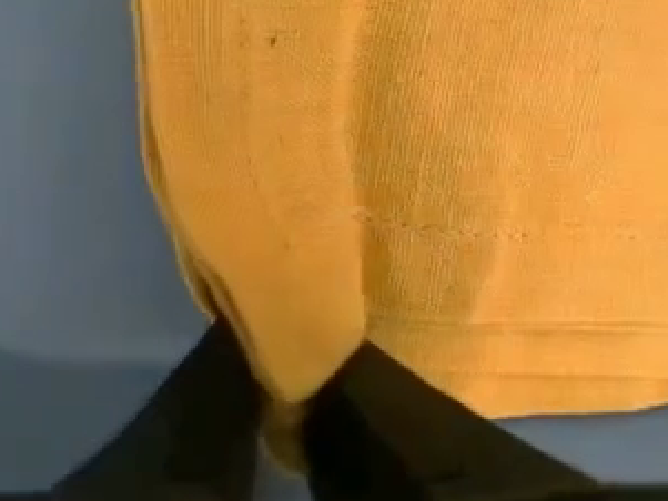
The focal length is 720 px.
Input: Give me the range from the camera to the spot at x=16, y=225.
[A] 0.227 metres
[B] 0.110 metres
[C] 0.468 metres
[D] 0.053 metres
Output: [B] 0.110 metres
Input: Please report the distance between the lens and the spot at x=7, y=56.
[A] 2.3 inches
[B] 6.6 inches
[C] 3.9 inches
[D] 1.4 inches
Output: [C] 3.9 inches
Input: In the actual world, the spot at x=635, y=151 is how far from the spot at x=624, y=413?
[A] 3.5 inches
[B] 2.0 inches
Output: [B] 2.0 inches
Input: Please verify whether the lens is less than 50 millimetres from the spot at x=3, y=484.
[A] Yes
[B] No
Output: [B] No
